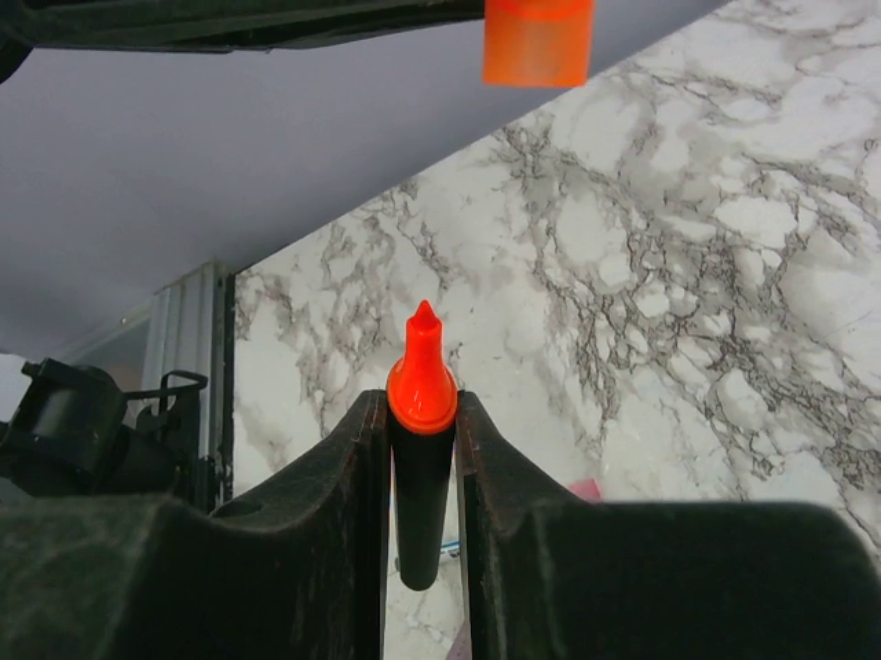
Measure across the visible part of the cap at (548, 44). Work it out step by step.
Real span ≈ 1.5 cm
Edge pixels: (485, 44), (591, 44)
Span in the image = 591 − 485 = 106 px
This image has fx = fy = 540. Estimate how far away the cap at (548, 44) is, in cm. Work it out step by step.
Depth = focal length × real span ÷ span in the image = 540 × 1.5 ÷ 106 = 7.6 cm
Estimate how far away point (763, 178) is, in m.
0.40
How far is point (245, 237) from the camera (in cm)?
64.4
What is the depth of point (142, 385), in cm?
57.2
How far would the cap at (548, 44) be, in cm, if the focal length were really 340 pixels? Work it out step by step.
Depth = focal length × real span ÷ span in the image = 340 × 1.5 ÷ 106 = 4.8 cm
